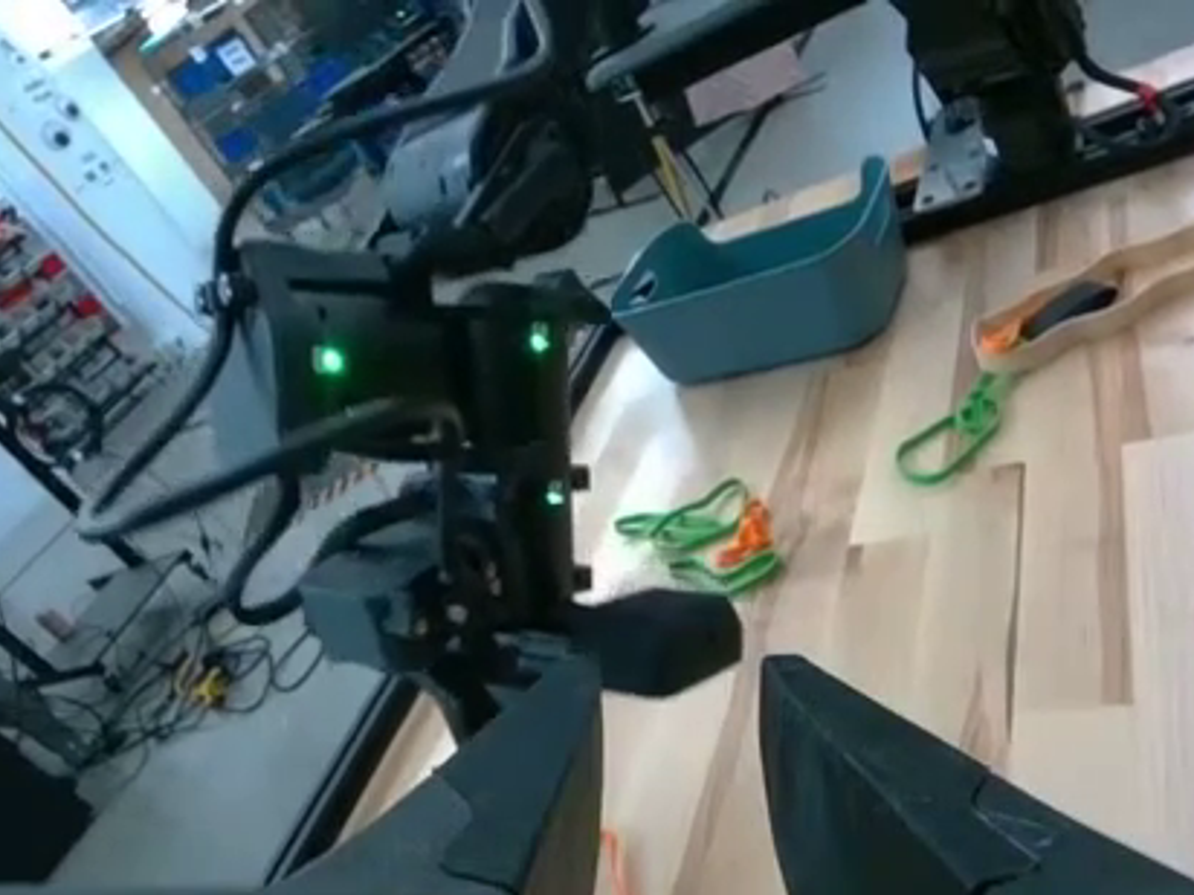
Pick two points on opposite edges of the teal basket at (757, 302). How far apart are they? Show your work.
True size: about 19.6 cm
Edge pixels: (629, 333), (901, 240)
Size in pixels = sqrt((901 - 629)^2 + (333 - 240)^2) = 287 px
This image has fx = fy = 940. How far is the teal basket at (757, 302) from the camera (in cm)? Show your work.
Distance = focal length * true size / size in pixels = 940 * 19.6 / 287 = 64.2 cm
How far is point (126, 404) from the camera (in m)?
5.575
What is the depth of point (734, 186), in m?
3.491
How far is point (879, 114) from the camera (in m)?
3.279
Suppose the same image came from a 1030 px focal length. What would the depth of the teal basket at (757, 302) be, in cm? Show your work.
Distance = focal length * true size / size in pixels = 1030 * 19.6 / 287 = 70.3 cm
